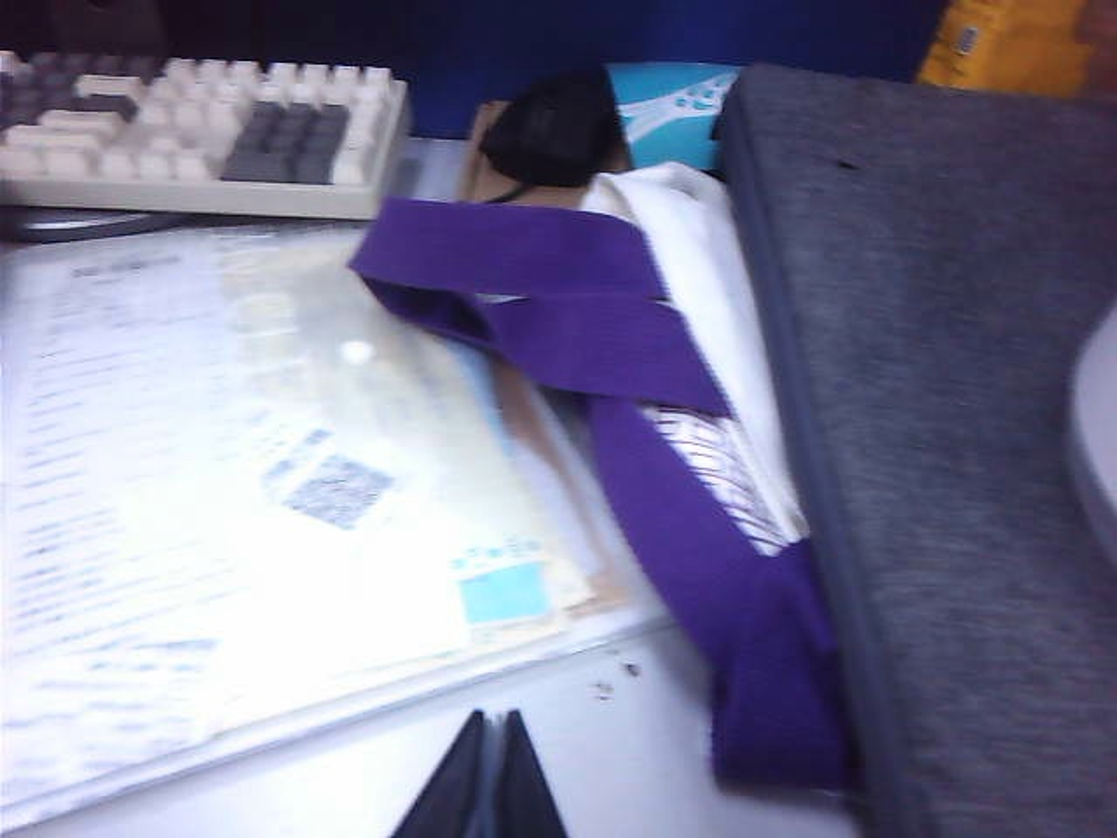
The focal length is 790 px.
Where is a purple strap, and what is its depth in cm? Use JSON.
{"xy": [590, 336], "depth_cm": 26.3}
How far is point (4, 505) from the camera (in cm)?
26.3
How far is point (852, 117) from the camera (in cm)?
35.6
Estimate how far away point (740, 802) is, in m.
0.21
